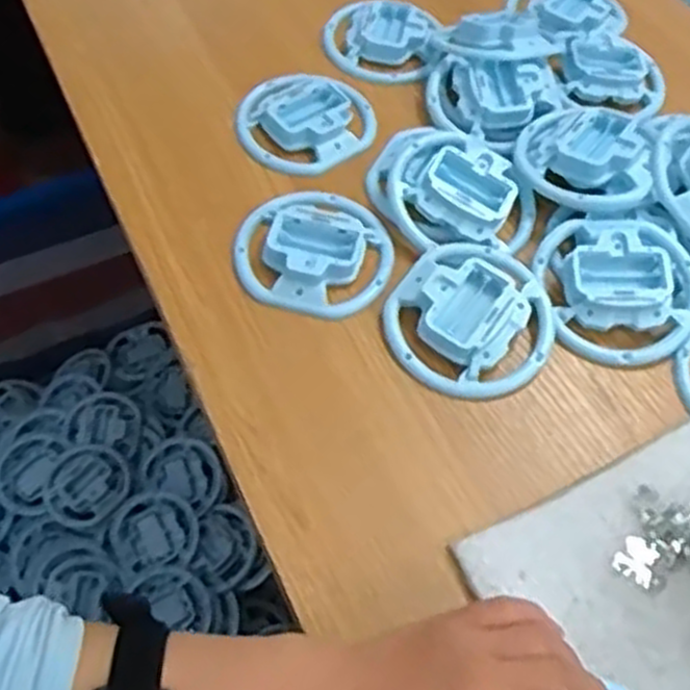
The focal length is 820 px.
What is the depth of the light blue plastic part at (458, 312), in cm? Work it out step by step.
Opposite edges: (382, 321), (554, 321)
True size ≈ 10.7 cm
Size in pixels = 554 - 382 = 172 px
Depth = focal length · true size / size in pixels = 820 · 10.7 / 172 = 51.0 cm
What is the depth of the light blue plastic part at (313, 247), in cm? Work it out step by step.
Opposite edges: (231, 255), (395, 255)
True size ≈ 10.8 cm
Size in pixels = 395 - 231 = 164 px
Depth = focal length · true size / size in pixels = 820 · 10.8 / 164 = 54.0 cm
